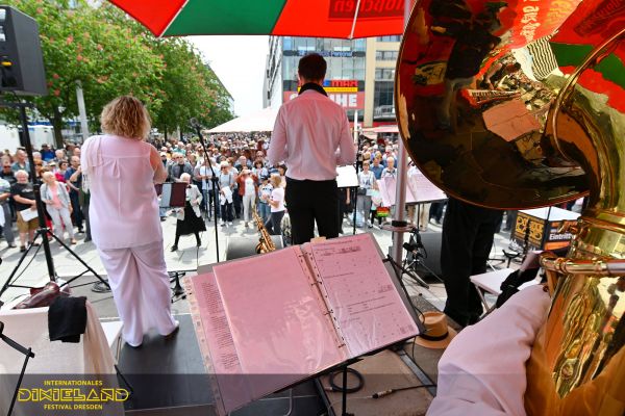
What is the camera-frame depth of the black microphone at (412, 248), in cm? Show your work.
Opposite edges: (403, 246), (420, 248)
True span parallel to the image plane ≈ 20.3 cm
Span in pixels = √((420 − 403)² + (248 − 246)²) = 17 px
Focal length ≈ 340 px
Distance = focal length × true span / span in pixels = 340 × 20.3 / 17 = 406.0 cm
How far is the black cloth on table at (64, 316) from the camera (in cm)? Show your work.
Opposite edges: (67, 296), (67, 342)
True span parallel to the image plane ≈ 20.2 cm
Span in pixels = 342 − 296 = 46 px
Distance = focal length × true span / span in pixels = 340 × 20.2 / 46 = 149.3 cm
